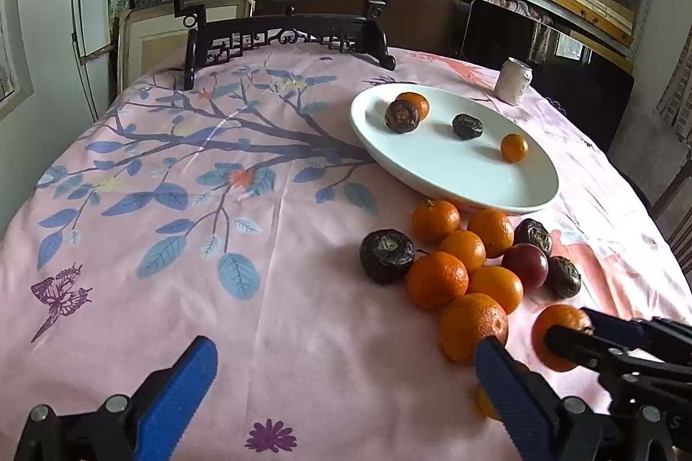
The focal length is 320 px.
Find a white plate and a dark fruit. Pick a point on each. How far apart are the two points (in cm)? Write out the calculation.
White plate: pixel (441, 164), depth ≈ 31.7 cm
Dark fruit: pixel (386, 251), depth ≈ 21.4 cm
Gap across the image ≈ 11.5 cm
Depth gap = 31.7 - 21.4 = 10.3 cm
Total distance = sqrt(gap across the image^2 + depth gap^2) = sqrt(11.5^2 + 10.3^2) = 15.4 cm
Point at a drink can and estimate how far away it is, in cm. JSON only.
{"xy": [515, 75], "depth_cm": 48.1}
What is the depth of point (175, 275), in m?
0.199
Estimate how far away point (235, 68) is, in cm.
45.9
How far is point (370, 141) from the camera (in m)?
0.272
